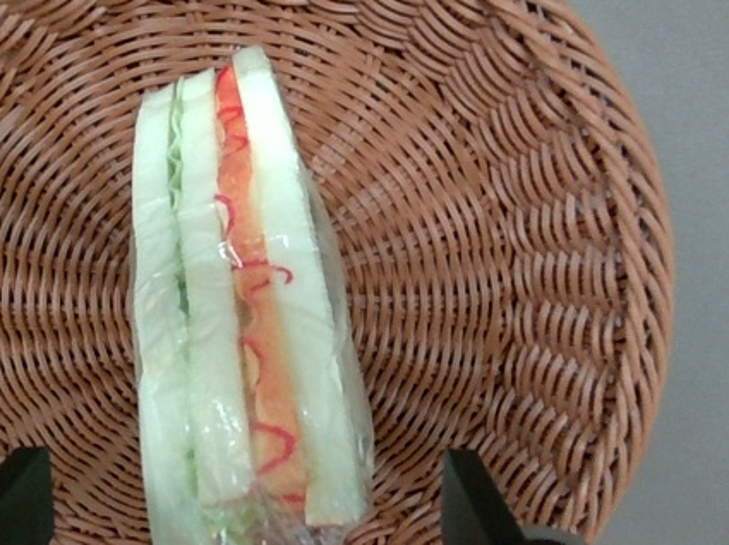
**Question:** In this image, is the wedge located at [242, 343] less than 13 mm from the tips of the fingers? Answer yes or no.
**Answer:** No

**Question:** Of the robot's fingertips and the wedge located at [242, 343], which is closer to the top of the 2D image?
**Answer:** The wedge located at [242, 343]

